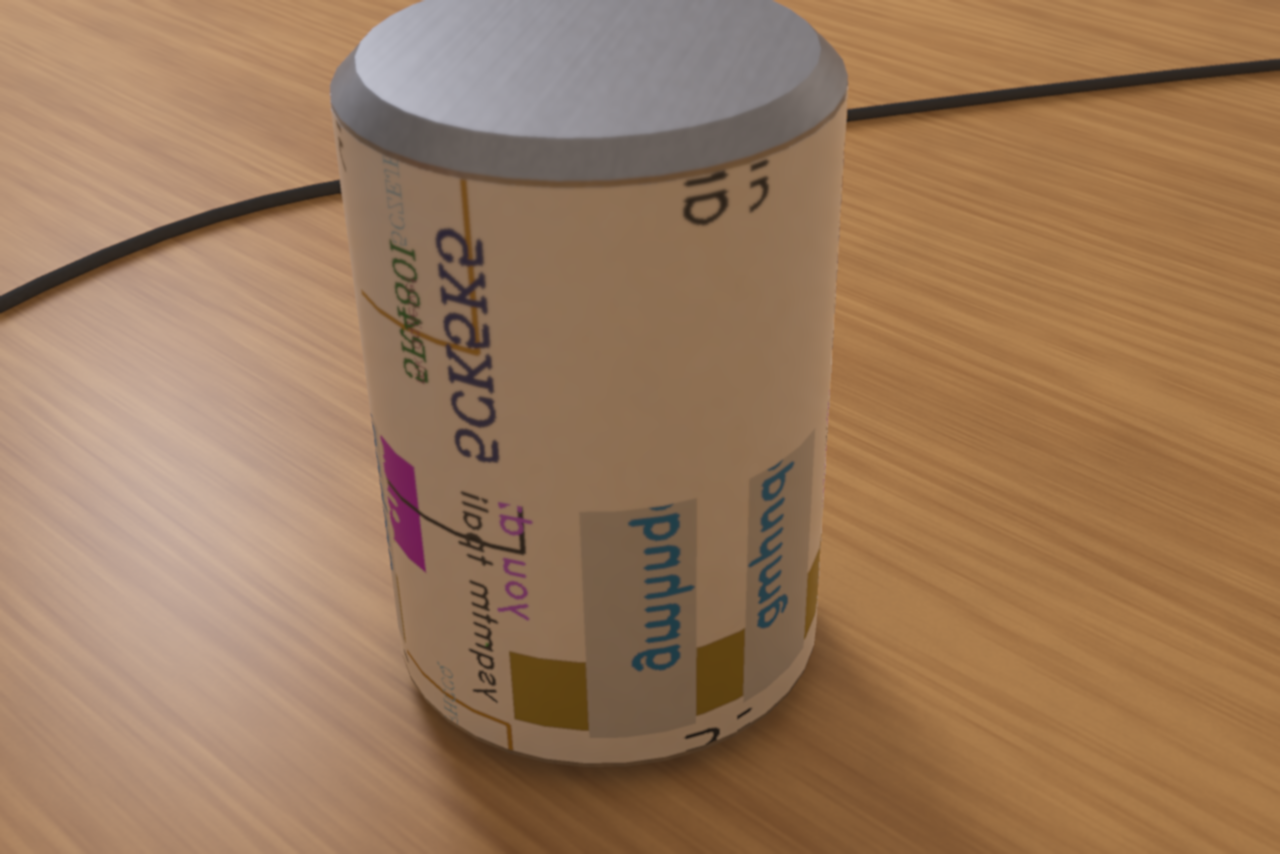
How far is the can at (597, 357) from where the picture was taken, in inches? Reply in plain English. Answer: Around 8.4 inches.
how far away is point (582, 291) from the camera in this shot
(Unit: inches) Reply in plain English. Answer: It's 8.2 inches away.
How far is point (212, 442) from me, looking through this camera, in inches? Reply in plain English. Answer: It's roughly 13.5 inches from the lens.
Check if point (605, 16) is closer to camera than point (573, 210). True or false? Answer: False
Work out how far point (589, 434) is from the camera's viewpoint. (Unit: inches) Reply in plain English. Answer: 8.7 inches or so.
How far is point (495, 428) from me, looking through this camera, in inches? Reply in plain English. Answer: I'd say 8.8 inches.
